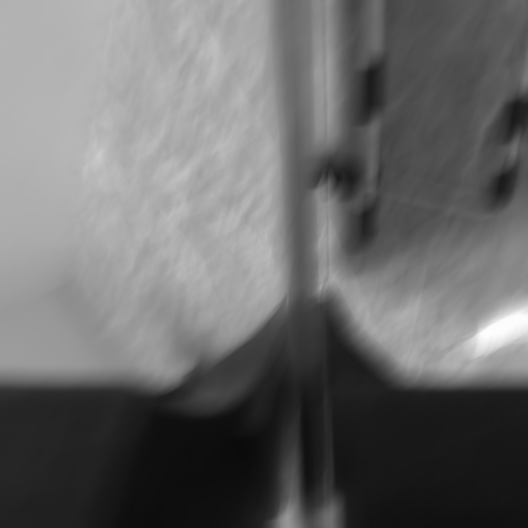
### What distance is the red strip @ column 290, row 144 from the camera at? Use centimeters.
6.8cm

